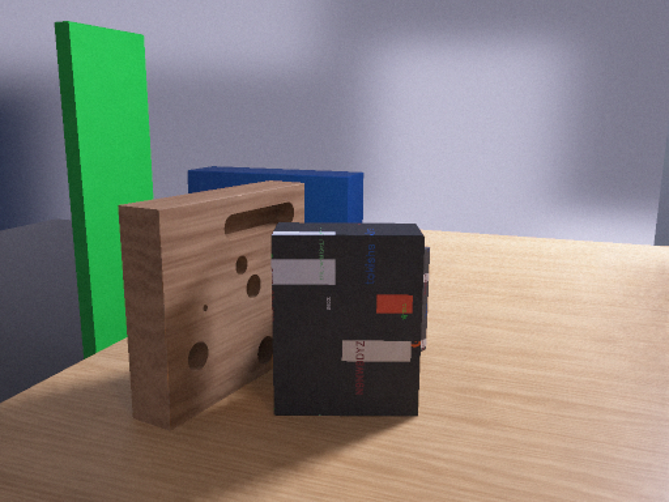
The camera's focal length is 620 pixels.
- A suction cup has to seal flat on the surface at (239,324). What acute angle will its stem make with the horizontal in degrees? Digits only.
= 0
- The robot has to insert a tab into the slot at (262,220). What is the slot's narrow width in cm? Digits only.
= 2.2
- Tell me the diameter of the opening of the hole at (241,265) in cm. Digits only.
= 1.7
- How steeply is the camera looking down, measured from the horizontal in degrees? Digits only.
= 13
